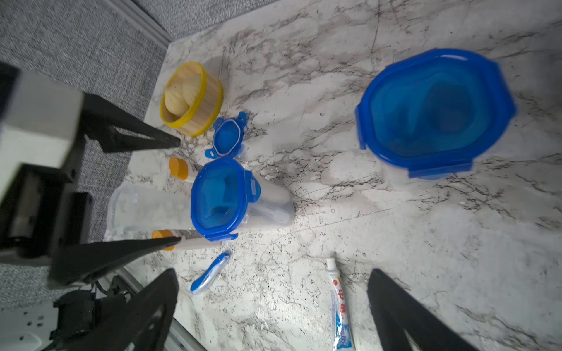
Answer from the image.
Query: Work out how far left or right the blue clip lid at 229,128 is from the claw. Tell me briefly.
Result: It comes to 10.7cm to the left.
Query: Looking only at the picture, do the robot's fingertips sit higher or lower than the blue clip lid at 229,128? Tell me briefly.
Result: The robot's fingertips are lower in the picture.
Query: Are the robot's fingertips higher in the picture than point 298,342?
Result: Yes.
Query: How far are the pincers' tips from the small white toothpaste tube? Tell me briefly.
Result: Something like 21.8cm.
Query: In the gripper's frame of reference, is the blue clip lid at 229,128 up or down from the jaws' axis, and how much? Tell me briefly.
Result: It's 3.5cm down in the gripper's frame.
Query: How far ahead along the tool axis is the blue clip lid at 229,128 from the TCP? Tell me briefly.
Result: Around 38.4cm forward.
